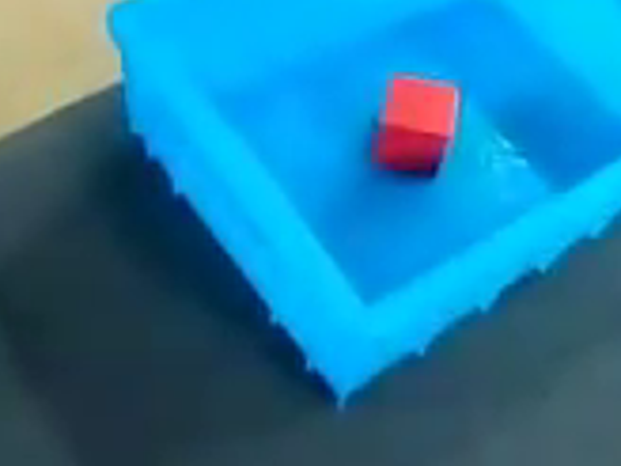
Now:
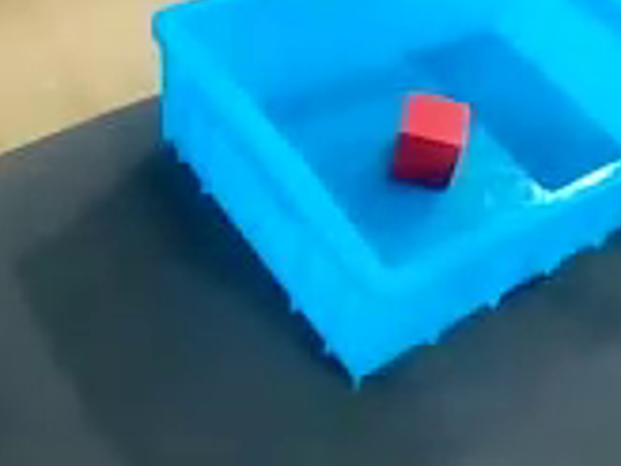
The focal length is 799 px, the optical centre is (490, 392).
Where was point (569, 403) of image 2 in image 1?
[563, 409]
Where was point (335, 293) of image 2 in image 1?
[314, 314]
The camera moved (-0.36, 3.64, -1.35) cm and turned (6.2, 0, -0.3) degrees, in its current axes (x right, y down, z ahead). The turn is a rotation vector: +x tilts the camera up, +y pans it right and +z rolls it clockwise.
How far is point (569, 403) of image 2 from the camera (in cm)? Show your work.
Match in image 1: (563, 409)
Lens distortion: small
With the camera's turn undone = (563, 409) rotated by (-6.2, 0, 0.3) degrees = (563, 496)
Parallax in y = 496 - 403 = 93 px
Pixels from centre = 496 - 392 = 104 px
Depth = (focal length * move down - pixels from centre * move ahead) / parallax = (799 * 3.64 - 104 * (-1.35)) / 93 = (2908.36 - (-140.4)) / 93 = 3048.76 / 93 = 32.8 cm
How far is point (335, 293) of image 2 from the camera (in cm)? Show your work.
Match in image 1: (314, 314)
Lens distortion: small
With the camera's turn undone = (314, 314) rotated by (-6.2, 0, 0.3) degrees = (315, 400)
Parallax in y = 400 - 293 = 107 px
Pixels from centre = 400 - 392 = 8 px
Depth = (focal length * move down - pixels from centre * move ahead) / parallax = (799 * 3.64 - 8 * (-1.35)) / 107 = (2908.36 - (-10.8)) / 107 = 2919.16 / 107 = 27.3 cm
